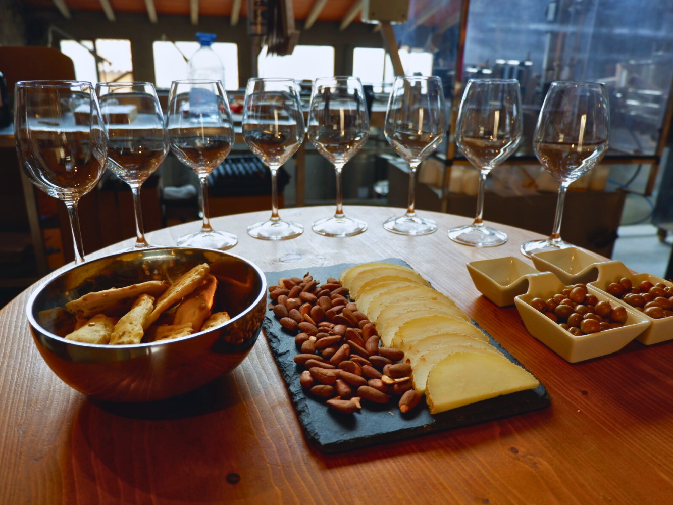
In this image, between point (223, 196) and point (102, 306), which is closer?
point (102, 306)

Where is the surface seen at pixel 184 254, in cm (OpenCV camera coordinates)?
(-20, 0, 64)

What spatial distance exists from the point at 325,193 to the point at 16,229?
6.34 feet

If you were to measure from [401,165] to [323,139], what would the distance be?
1.77 metres

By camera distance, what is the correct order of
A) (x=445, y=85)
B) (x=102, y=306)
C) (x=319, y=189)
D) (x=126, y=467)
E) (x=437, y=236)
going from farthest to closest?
(x=319, y=189) → (x=445, y=85) → (x=437, y=236) → (x=102, y=306) → (x=126, y=467)

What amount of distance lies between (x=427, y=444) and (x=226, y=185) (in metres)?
2.31

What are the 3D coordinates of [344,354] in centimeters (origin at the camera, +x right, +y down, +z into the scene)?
(1, 11, 55)

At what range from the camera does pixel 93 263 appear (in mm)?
605

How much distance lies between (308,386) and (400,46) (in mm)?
2744

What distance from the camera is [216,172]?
2670 millimetres

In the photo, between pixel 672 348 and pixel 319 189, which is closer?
pixel 672 348

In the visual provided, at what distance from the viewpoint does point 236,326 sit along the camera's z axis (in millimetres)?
482

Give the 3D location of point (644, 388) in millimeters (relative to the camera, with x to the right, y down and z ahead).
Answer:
(336, 148, 558)

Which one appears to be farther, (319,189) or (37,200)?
(319,189)

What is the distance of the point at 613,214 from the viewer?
8.22 ft

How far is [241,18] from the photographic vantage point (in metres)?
8.38

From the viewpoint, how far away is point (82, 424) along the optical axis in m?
0.48

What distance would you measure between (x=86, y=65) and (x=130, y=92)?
8.74m

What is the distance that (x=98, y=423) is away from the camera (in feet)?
1.57

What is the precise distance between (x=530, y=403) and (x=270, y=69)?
5.16m

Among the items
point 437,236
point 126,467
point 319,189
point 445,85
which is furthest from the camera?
point 319,189

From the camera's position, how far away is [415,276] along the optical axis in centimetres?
78

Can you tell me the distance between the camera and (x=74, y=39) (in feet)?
26.0
